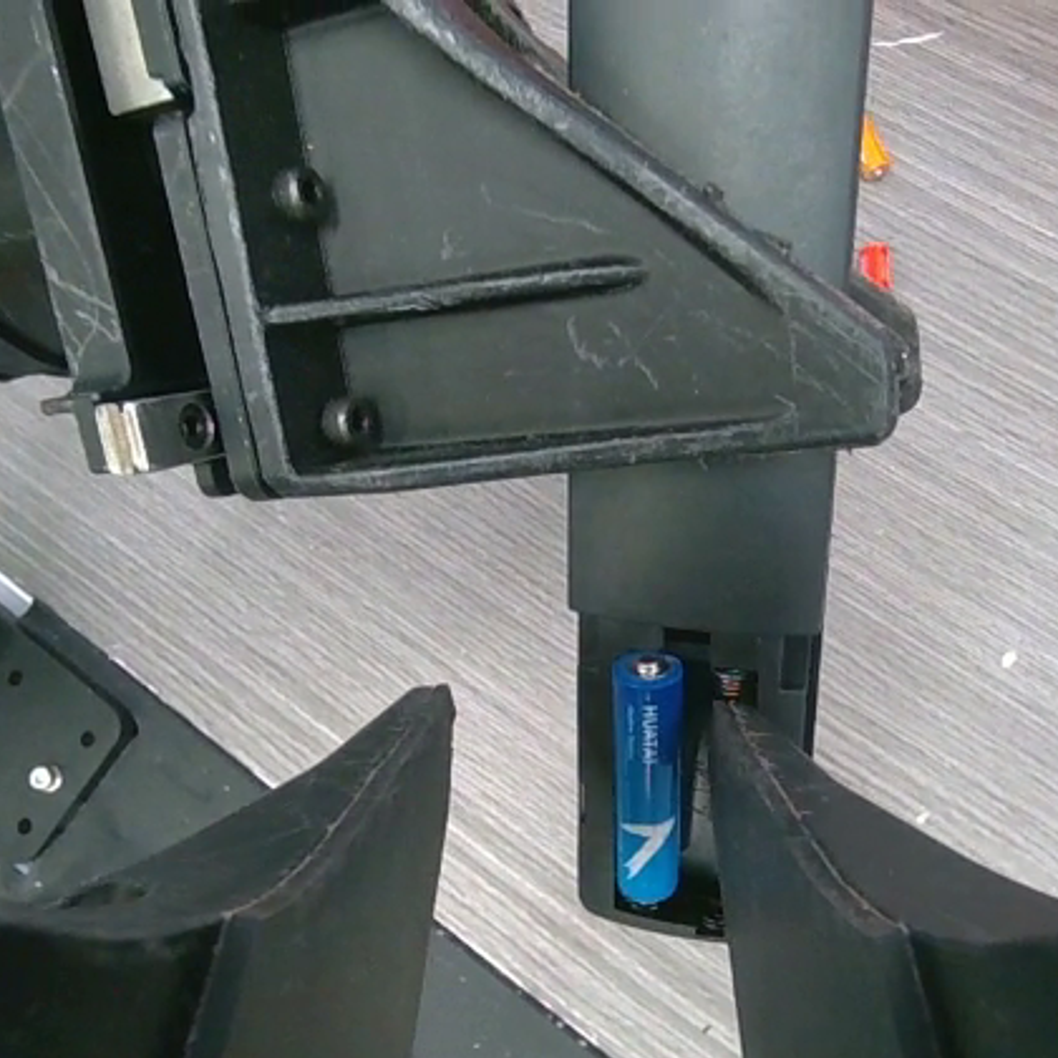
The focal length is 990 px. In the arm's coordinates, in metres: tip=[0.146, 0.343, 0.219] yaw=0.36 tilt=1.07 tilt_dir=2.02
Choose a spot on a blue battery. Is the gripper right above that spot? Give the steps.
Blue battery: pixel (648, 779)
Spot straight below the gripper: (582, 725)
Error right in the picture: about 0.010 m
Error up in the picture: about -0.008 m
Picture right, in the arm's axes = (cos(yaw), sin(yaw)) = (cos(0.36), sin(0.36)) = (0.936, 0.352)
Picture up, in the arm's axes = (-sin(yaw), cos(yaw)) = (-0.352, 0.936)
Move = error right * picture right + error up * picture up = 0.010 * (0.936, 0.352) + (-0.008) * (-0.352, 0.936) = (0.012, -0.004) m
Goal = tip + move = (0.146, 0.343) + (0.012, -0.004) = (0.158, 0.339) m
Length of the move = sqrt(0.012^2 + (-0.004)^2) = 0.013 m
Lined up (within 0.02 m)? 0.013 < 0.02, so yes
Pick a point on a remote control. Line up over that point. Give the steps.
Remote control: pixel (704, 545)
Spot straight below the gripper: (582, 725)
Error right in the picture: about 0.020 m
Error up in the picture: about 0.024 m
Picture right, in the arm's axes = (cos(yaw), sin(yaw)) = (cos(0.36), sin(0.36)) = (0.936, 0.352)
Picture up, in the arm's axes = (-sin(yaw), cos(yaw)) = (-0.352, 0.936)
Move = error right * picture right + error up * picture up = 0.020 * (0.936, 0.352) + 0.024 * (-0.352, 0.936) = (0.010, 0.030) m
Goal = tip + move = (0.146, 0.343) + (0.010, 0.030) = (0.156, 0.373) m
Length of the move = sqrt(0.010^2 + 0.030^2) = 0.032 m
Lined up before moving (within 0.02 m)? 0.032 >= 0.02, so no
